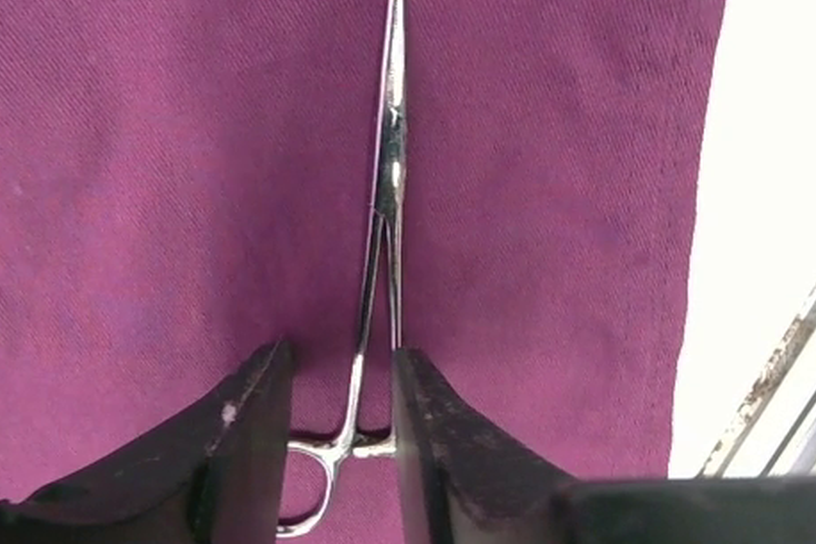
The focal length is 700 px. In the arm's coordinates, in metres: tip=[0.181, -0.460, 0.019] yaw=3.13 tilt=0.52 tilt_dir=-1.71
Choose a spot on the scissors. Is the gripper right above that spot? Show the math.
Scissors: at (348, 443)
Where the gripper would land: (339, 355)
Gap right in the picture ≈ 0.001 m
Gap up in the picture ≈ -0.022 m
Picture right, in the arm's axes = (cos(yaw), sin(yaw)) = (cos(3.13), sin(3.13)) = (-1.000, 0.012)
Picture up, in the arm's axes = (-sin(yaw), cos(yaw)) = (-0.012, -1.000)
Move = gap right × picture right + gap up × picture up = 0.001 × (-1.000, 0.012) + (-0.022) × (-0.012, -1.000) = (-0.001, 0.022) m
Goal = tip + move = (0.181, -0.460) + (-0.001, 0.022) = (0.180, -0.438) m
Distance to move = √((-0.001)² + 0.022²) = 0.022 m
Lined up (within 0.02 m)? 0.022 ≥ 0.02, so no
